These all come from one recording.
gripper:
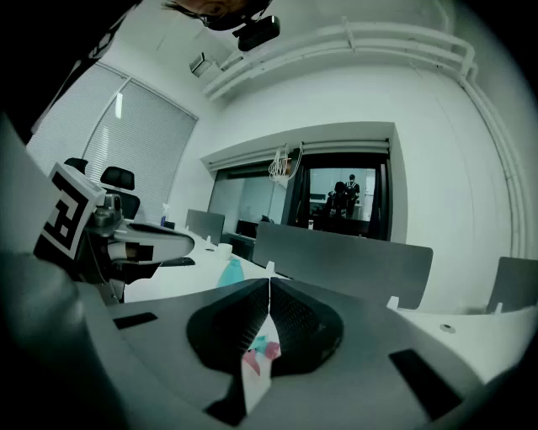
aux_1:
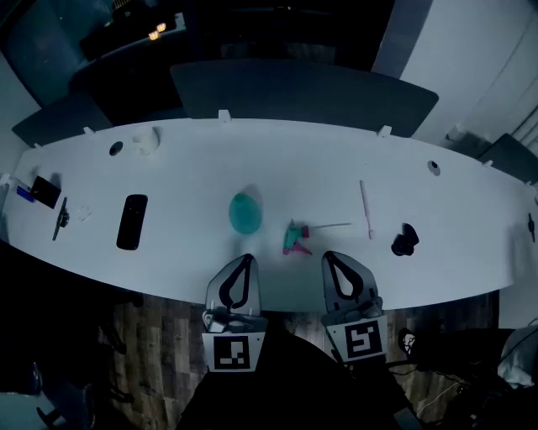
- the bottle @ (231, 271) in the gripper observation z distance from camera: 27.4 centimeters.
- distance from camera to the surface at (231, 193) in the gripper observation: 200.0 centimeters.
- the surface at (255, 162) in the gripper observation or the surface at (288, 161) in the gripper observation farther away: The surface at (255, 162) in the gripper observation.
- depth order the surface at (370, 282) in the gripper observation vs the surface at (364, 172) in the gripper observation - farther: The surface at (364, 172) in the gripper observation.
